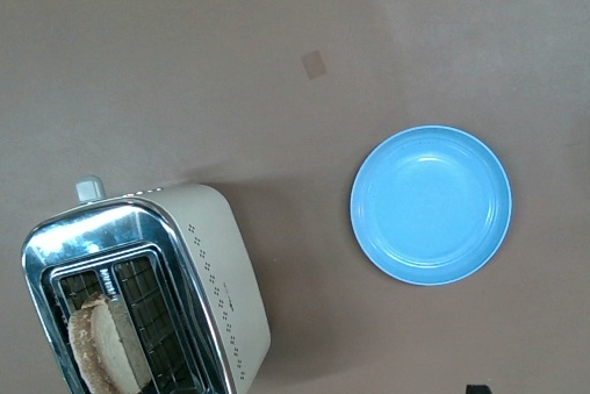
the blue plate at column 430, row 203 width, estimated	20.0 cm
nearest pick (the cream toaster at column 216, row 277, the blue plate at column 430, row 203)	The cream toaster
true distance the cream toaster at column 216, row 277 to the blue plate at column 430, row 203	27.0 cm
